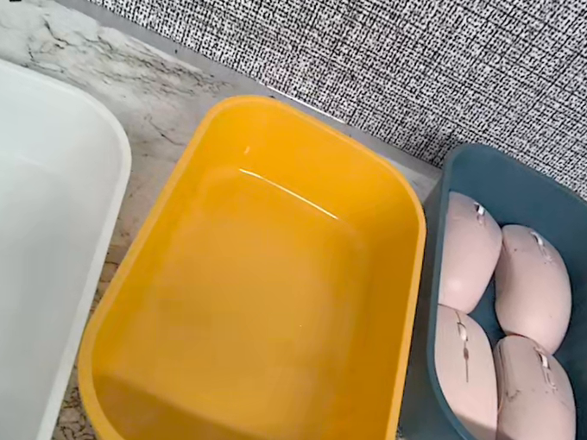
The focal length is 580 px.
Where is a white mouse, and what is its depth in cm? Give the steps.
Location: (534, 285)
Edges: (496, 289), (570, 289)
Span in the image = 570 - 496 = 74 px
True span ≈ 5.4 cm
Depth = focal length * true span / span in the image = 580 * 5.4 / 74 = 42.3 cm
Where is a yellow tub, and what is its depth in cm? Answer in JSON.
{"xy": [246, 339], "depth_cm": 36.1}
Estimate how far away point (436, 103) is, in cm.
51.1
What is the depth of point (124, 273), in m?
0.28
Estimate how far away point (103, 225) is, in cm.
29.9
